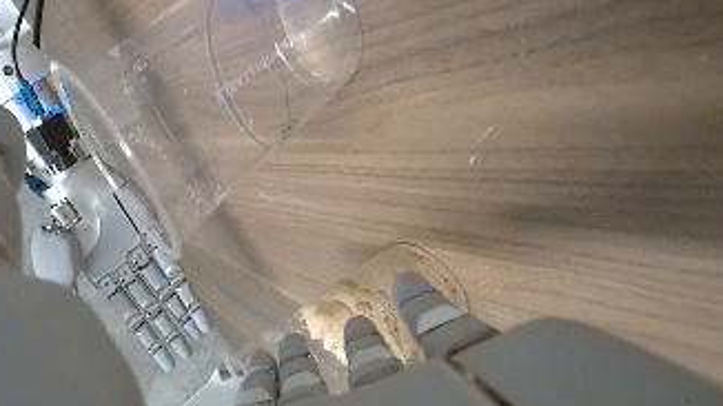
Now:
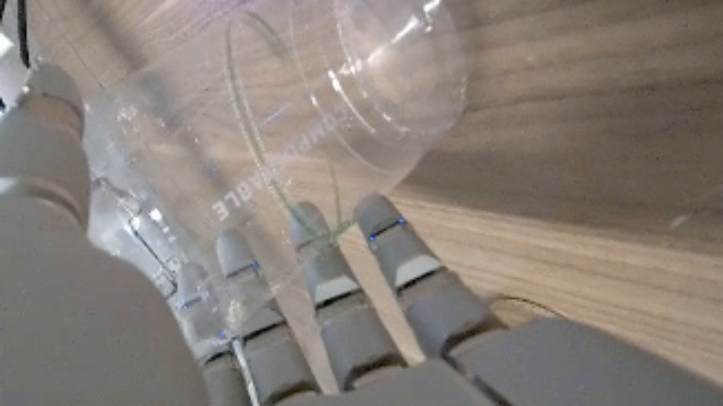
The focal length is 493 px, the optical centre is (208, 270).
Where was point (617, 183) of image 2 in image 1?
[444, 138]
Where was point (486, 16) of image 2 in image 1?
[371, 25]
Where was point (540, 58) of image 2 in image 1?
[399, 53]
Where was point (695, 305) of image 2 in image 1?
[490, 224]
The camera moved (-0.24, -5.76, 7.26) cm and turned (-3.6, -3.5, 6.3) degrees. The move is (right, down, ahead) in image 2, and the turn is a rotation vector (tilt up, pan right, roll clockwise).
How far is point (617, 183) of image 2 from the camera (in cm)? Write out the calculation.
In image 1: (444, 138)
Lens distortion: small, but non-square pixels can throw off triangulation
Depth by eye ≈ 13.7 cm
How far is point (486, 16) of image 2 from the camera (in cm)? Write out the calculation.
In image 1: (371, 25)
Lens distortion: small, but non-square pixels can throw off triangulation
Depth by eye ≈ 13.4 cm
